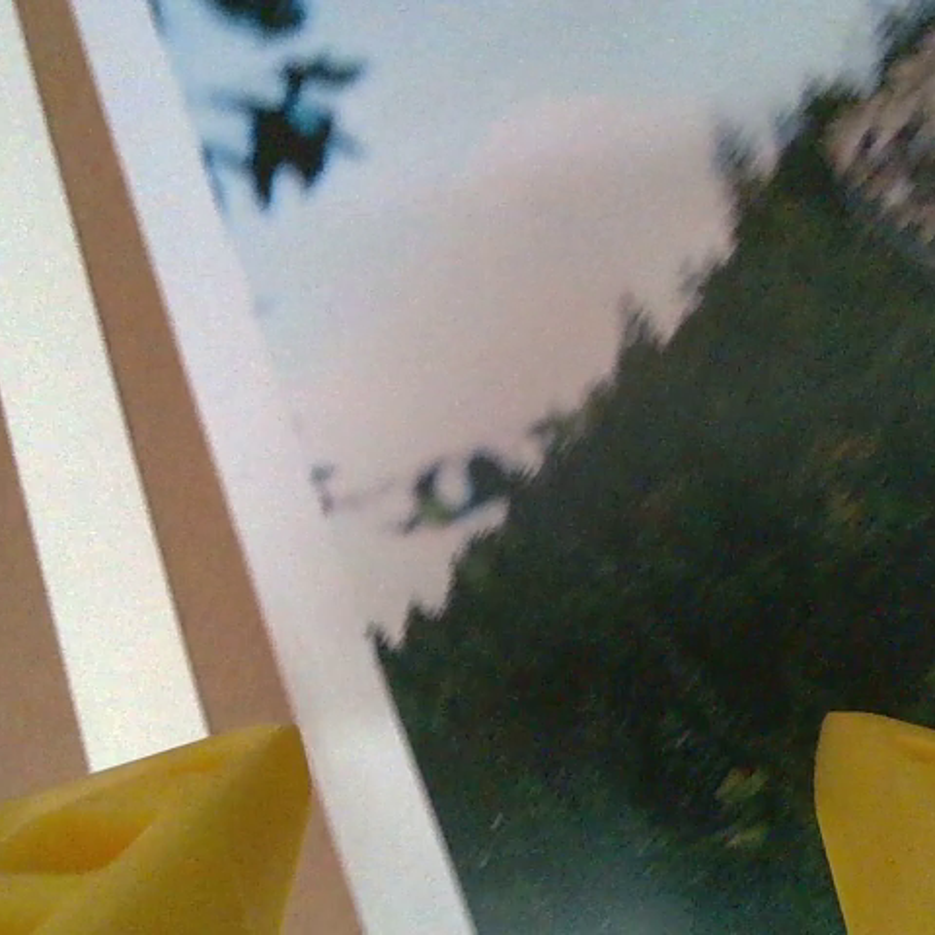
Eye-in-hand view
Operator: how much to nudge the hand left or right for the white strip located at (127, 667)
Answer in centimetres. No need to be exact. Tell me briefly.
Robot: 8 cm left or so.
Operator: Would a 3 cm advance of the TCP along its approach vector fall short of the white strip located at (127, 667)?
Robot: Yes.
